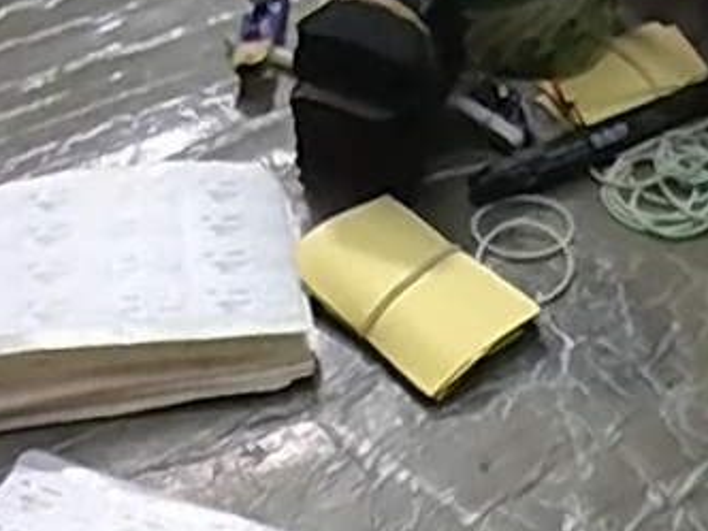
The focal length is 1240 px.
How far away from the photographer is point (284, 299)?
489 millimetres

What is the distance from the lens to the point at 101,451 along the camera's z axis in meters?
0.47

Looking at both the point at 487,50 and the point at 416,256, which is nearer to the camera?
the point at 416,256

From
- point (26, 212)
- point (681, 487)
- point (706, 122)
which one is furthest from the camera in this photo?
point (706, 122)

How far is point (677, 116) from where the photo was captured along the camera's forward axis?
1.874ft

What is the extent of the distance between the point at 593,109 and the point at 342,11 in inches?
5.24

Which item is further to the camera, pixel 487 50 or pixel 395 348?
pixel 487 50

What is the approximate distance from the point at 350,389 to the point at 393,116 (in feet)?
0.39

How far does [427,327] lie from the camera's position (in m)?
0.49

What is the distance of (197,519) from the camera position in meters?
0.45

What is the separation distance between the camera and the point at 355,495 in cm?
45.3

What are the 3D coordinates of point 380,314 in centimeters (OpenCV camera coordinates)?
(1.1, 2.0, 49.6)

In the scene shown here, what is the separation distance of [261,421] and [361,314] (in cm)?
5.9

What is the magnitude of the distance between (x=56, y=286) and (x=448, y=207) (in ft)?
0.58

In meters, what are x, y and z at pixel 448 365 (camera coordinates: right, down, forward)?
(0.037, 0.039, 0.478)

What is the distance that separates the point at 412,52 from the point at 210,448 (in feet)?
0.61

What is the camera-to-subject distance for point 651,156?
55.9cm

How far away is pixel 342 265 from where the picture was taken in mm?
509

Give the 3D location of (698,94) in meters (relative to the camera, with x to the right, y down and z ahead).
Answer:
(0.160, -0.079, 0.577)

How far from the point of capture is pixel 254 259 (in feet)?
1.63

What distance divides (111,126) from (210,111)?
4.8 centimetres

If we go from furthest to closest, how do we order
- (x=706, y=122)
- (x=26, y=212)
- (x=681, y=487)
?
1. (x=706, y=122)
2. (x=26, y=212)
3. (x=681, y=487)
